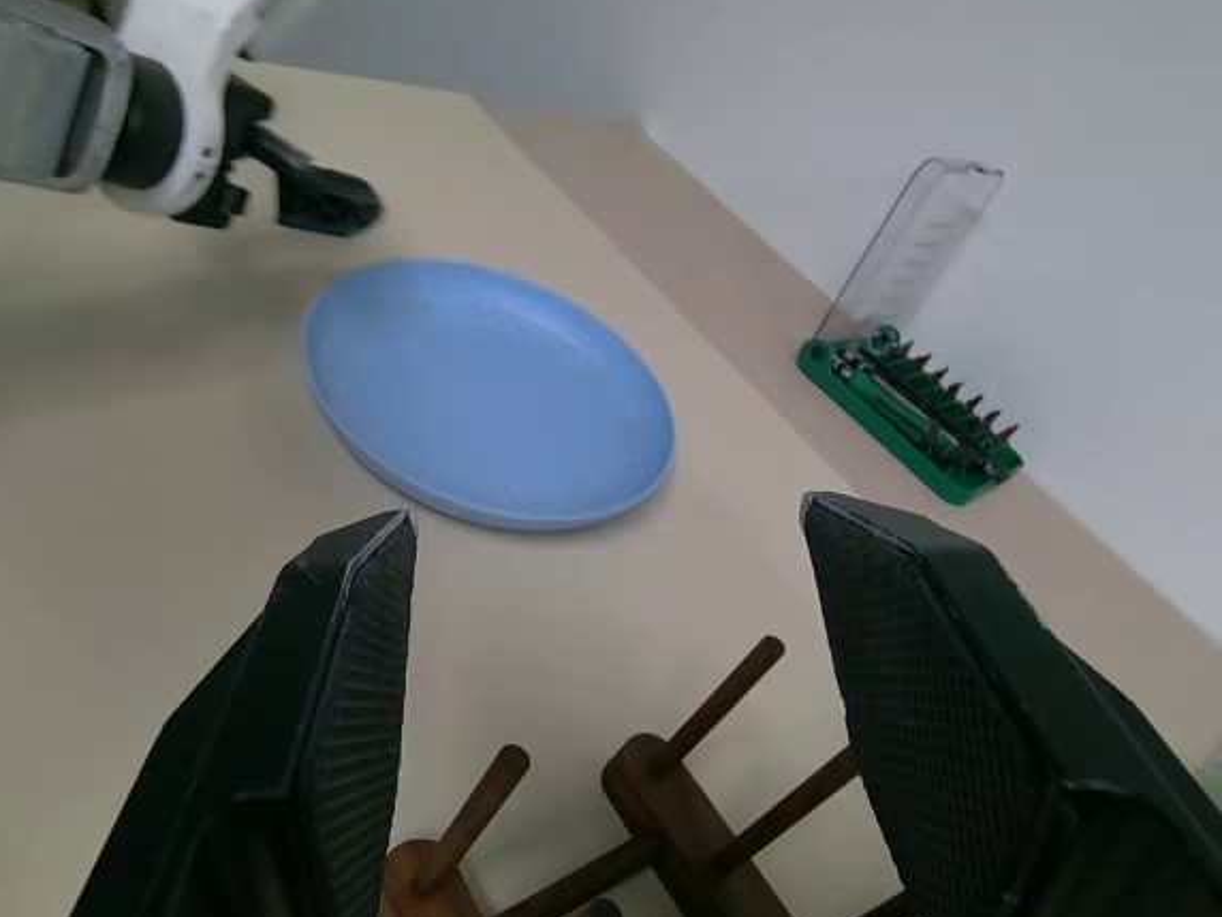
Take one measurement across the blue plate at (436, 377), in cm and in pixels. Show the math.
Actual span ≈ 20.2 cm
Opposite edges: (304, 328), (670, 465)
Span in pixels = √((670 - 304)² + (465 - 328)²) = 391 px
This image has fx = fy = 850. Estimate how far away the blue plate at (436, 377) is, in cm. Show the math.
Distance = focal length × actual span / span in pixels = 850 × 20.2 / 391 = 43.9 cm
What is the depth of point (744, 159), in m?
0.732
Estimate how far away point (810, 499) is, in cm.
10.2
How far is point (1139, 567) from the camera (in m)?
0.560
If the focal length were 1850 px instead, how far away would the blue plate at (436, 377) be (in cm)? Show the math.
Distance = focal length × actual span / span in pixels = 1850 × 20.2 / 391 = 95.6 cm
